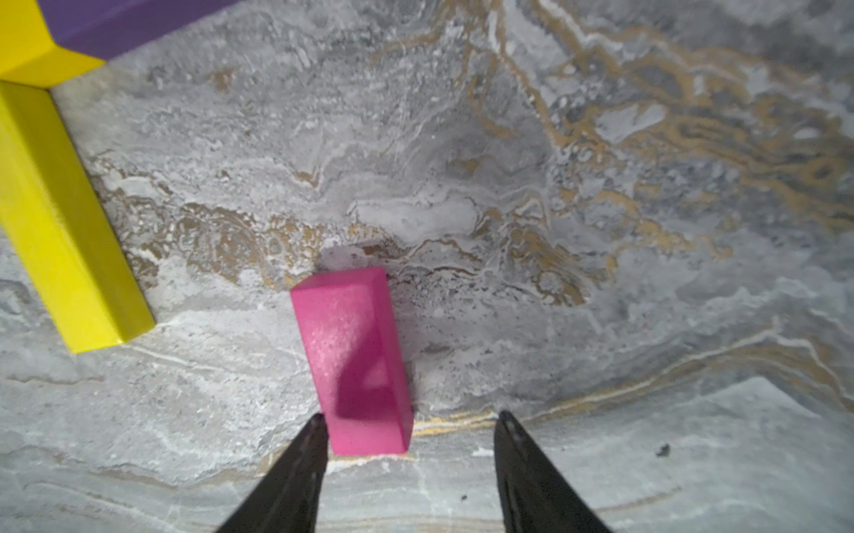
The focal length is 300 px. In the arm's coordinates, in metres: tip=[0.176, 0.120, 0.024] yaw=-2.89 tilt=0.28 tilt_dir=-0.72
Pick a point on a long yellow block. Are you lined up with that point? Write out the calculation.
Long yellow block: at (60, 221)
Where the gripper would land: (424, 390)
Gap right in the picture ≈ -0.130 m
Gap up in the picture ≈ 0.059 m
Picture right, in the arm's axes = (cos(yaw), sin(yaw)) = (cos(-2.89), sin(-2.89)) = (-0.969, -0.249)
Picture up, in the arm's axes = (-sin(yaw), cos(yaw)) = (0.249, -0.969)
Move = gap right × picture right + gap up × picture up = -0.130 × (-0.969, -0.249) + 0.059 × (0.249, -0.969) = (0.141, -0.025) m
New position = tip + move = (0.176, 0.120) + (0.141, -0.025) = (0.317, 0.095) m
Distance to move = √(0.141² + (-0.025)²) = 0.143 m
Lined up (within 0.02 m)? 0.143 ≥ 0.02, so no
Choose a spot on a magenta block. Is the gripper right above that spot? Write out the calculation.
Magenta block: at (354, 360)
Where the gripper would land: (424, 390)
Gap right in the picture ≈ -0.021 m
Gap up in the picture ≈ 0.020 m
Picture right, in the arm's axes = (cos(yaw), sin(yaw)) = (cos(-2.89), sin(-2.89)) = (-0.969, -0.249)
Picture up, in the arm's axes = (-sin(yaw), cos(yaw)) = (0.249, -0.969)
Move = gap right × picture right + gap up × picture up = -0.021 × (-0.969, -0.249) + 0.020 × (0.249, -0.969) = (0.025, -0.014) m
New position = tip + move = (0.176, 0.120) + (0.025, -0.014) = (0.201, 0.106) m
Distance to move = √(0.025² + (-0.014)²) = 0.029 m
Lined up (within 0.02 m)? 0.029 ≥ 0.02, so no
